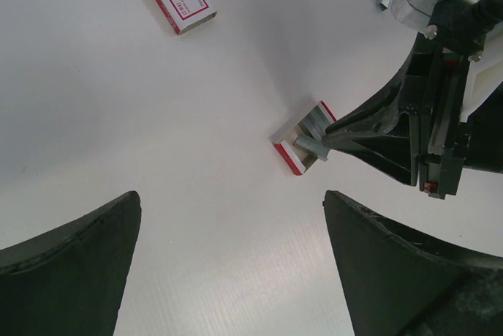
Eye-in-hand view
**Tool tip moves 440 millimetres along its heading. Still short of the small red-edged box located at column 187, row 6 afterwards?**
nope

